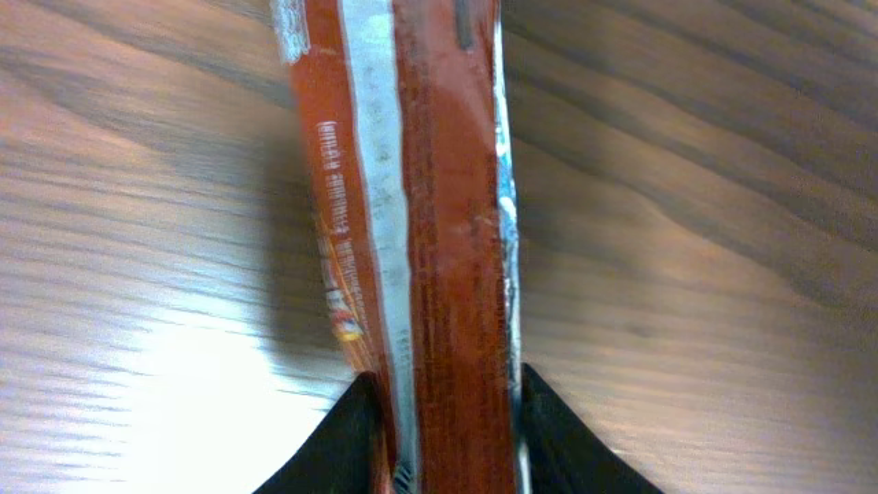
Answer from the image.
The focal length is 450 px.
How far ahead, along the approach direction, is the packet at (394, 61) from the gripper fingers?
The packet at (394, 61) is 1 cm ahead.
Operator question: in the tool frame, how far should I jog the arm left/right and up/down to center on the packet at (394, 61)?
Go 1 cm to the left and 7 cm up.
